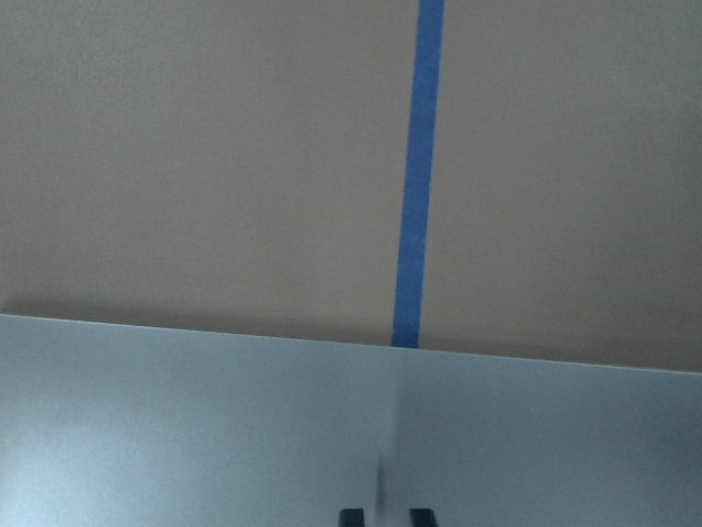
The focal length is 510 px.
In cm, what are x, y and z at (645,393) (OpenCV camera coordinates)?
(10.3, 4.4, 17.8)

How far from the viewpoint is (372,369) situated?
178 millimetres

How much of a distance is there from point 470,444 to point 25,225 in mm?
180

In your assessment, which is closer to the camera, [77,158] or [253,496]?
[253,496]

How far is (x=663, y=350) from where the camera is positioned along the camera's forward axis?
0.616ft

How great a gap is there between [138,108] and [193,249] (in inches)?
2.35

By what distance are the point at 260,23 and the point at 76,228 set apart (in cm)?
10.6

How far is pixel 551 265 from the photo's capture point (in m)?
0.191

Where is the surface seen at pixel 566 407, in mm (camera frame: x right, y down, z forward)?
(75, 49, 177)

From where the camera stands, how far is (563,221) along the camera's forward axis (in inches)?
7.61

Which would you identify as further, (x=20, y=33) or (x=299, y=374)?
(x=20, y=33)

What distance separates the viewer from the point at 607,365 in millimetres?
187

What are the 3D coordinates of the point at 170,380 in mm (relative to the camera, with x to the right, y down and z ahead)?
(-63, 39, 177)

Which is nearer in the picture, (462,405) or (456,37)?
(462,405)

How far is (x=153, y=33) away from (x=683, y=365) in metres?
0.238

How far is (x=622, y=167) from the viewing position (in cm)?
19.6

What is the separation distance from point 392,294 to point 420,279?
0.012m

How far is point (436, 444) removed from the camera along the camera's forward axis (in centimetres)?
17.5

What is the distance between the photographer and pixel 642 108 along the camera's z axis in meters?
0.199

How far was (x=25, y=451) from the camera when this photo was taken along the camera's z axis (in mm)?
173

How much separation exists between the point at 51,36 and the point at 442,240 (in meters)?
0.173
